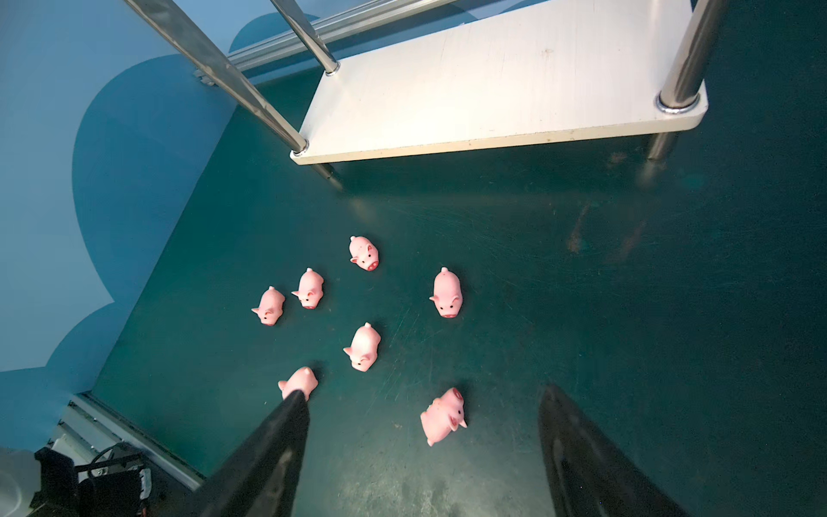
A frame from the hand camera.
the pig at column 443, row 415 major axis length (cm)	4.2
